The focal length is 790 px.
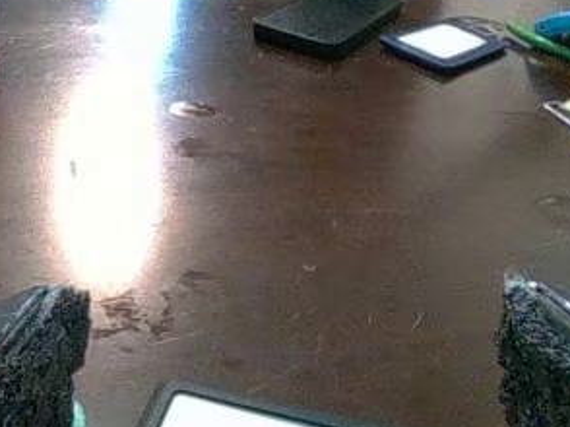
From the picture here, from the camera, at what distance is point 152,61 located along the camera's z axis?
568 mm

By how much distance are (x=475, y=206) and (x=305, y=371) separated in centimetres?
17.9

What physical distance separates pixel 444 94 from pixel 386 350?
0.971 ft

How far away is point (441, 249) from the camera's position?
1.364 ft

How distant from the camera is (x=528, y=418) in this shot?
103 mm

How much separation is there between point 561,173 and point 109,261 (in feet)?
0.96

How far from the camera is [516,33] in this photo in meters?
0.71

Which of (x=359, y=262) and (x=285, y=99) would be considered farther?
(x=285, y=99)

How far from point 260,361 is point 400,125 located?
0.841 ft

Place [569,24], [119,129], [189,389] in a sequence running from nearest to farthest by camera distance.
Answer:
[189,389], [119,129], [569,24]

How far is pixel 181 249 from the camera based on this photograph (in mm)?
383

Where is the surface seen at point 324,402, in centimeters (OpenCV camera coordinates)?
(1.5, 7.4, 31.1)

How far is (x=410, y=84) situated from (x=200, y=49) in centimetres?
15.8

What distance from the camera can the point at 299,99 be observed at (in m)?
0.55

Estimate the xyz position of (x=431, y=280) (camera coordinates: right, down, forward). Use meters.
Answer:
(0.069, 0.033, 0.392)

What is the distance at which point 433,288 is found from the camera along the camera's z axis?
1.267 ft

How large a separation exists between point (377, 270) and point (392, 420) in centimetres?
9.7

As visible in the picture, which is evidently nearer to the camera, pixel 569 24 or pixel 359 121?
pixel 359 121

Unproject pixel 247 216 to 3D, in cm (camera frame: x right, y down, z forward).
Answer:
(-2.1, 0.2, 41.6)

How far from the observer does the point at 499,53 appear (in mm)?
669

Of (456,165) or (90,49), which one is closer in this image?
(456,165)

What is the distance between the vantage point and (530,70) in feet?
2.13

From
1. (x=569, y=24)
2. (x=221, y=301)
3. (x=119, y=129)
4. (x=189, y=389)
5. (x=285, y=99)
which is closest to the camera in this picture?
(x=189, y=389)
